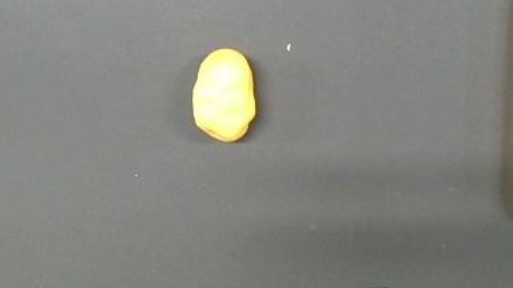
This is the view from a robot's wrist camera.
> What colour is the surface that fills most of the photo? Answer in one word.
Grey
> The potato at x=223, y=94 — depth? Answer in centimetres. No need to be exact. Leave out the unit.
52
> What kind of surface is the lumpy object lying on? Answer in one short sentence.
It is lying on a plain, dark, flat surface with a few small specks on it.
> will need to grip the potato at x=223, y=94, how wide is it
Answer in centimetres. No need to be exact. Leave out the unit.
7
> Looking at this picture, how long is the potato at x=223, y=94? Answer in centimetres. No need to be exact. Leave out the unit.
9
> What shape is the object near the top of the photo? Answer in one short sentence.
It is a lumpy, uneven oval.
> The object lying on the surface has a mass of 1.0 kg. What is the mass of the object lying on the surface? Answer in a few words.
1.0 kg
